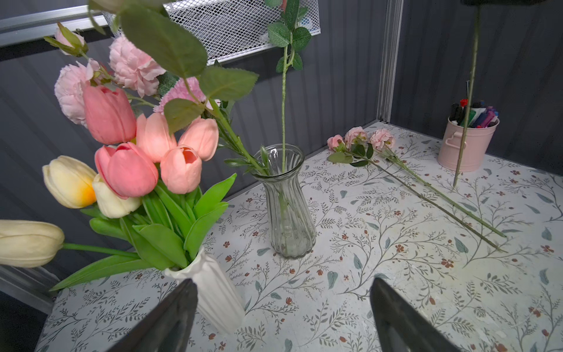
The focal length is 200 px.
Query: Can you estimate how wide the small pink bloom at pixel <180, 164> actually is? Report lengths in millimetres. Reply in plain English.
Result: Side to side, the width of the small pink bloom at pixel <180, 164> is about 36 millimeters.
Query: distance from camera to the white vase at pixel <220, 301>? Report lengths in millimetres. Reply in plain English.
Result: The white vase at pixel <220, 301> is at a depth of 287 millimeters.
